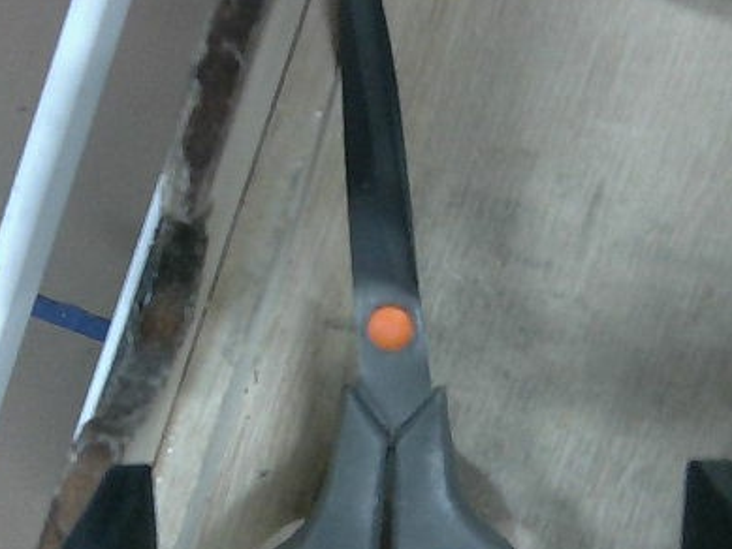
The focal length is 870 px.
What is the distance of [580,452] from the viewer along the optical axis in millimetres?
195

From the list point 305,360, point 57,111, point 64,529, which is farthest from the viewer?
point 305,360

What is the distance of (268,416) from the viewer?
188 millimetres

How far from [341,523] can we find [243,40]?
0.09 meters

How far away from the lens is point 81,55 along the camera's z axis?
16.5 centimetres

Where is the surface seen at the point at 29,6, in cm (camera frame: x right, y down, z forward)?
(-12.9, -10.3, 32.8)

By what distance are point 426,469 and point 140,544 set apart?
0.06m

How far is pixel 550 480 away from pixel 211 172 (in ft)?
0.35

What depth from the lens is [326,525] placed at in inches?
6.67

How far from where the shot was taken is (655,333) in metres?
0.19

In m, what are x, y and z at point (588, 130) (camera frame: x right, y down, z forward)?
(0.048, -0.031, 0.190)

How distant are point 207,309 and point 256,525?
5.4cm

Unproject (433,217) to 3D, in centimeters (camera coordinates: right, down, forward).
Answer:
(1.5, -1.3, 19.2)

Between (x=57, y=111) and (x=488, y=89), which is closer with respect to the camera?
(x=57, y=111)

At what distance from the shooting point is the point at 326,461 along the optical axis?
190 millimetres

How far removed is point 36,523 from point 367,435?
22.0cm

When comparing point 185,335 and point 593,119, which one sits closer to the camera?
point 185,335

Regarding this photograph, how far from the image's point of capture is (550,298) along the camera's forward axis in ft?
0.63

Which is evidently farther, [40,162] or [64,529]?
[40,162]

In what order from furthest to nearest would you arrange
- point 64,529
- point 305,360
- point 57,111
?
point 305,360, point 57,111, point 64,529

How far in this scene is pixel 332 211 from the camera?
0.609 feet

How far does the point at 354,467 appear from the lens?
0.17 metres

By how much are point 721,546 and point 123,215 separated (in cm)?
25.9
